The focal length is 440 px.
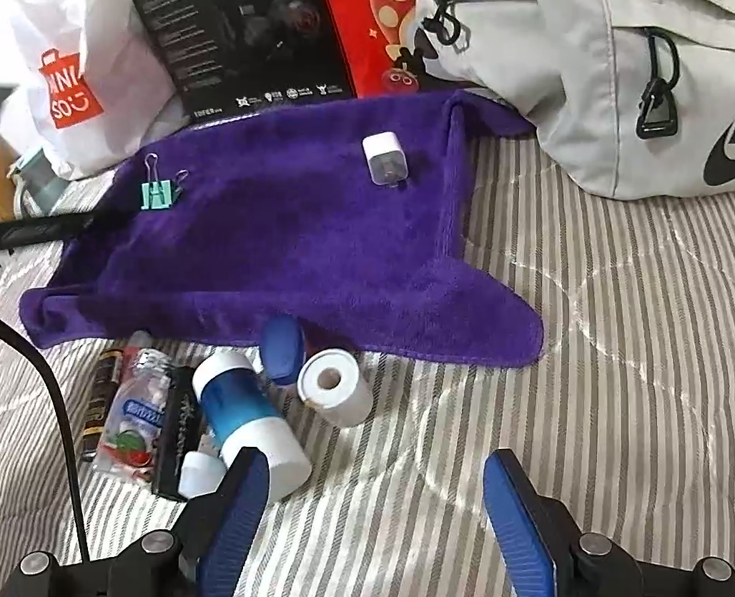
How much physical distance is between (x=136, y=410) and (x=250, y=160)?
252 mm

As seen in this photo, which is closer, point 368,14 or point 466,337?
point 466,337

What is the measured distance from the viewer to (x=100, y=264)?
348 millimetres

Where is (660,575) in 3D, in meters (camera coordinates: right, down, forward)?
(0.058, 0.053, 0.059)

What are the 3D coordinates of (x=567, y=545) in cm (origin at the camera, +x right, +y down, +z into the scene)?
(3.9, 4.7, 7.0)

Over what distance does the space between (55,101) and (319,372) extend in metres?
0.478

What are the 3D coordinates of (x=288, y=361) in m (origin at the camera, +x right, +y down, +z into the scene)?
(-0.038, 0.030, 0.209)

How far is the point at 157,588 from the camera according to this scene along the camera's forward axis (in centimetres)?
5.7

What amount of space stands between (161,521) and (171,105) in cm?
46.3

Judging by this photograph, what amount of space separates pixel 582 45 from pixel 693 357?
0.182m

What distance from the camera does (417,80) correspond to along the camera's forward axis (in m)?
0.365

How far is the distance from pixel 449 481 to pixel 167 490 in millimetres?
145

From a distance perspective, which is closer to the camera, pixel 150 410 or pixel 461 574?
pixel 461 574

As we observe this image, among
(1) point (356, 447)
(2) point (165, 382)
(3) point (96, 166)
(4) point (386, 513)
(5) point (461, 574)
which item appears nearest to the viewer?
(5) point (461, 574)

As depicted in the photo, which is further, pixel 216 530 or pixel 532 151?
pixel 532 151

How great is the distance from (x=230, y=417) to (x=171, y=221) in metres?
0.234

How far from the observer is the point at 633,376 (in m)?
0.193

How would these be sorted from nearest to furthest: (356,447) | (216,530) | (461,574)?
(216,530) < (461,574) < (356,447)

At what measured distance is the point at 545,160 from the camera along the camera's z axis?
0.303 m

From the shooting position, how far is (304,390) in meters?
0.201

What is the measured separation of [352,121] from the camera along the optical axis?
35.0 centimetres

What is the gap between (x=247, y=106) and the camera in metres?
0.454

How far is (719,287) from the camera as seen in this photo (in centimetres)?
20.7
